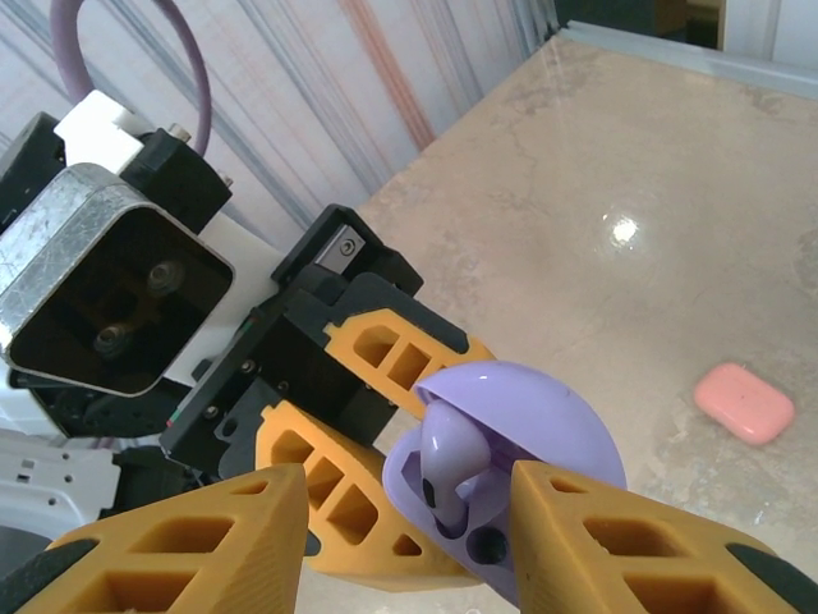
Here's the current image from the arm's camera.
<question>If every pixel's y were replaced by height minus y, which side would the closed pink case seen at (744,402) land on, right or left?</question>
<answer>Right</answer>
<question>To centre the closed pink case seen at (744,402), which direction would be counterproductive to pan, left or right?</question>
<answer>Left</answer>
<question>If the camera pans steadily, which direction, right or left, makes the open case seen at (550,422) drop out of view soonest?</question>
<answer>Left</answer>
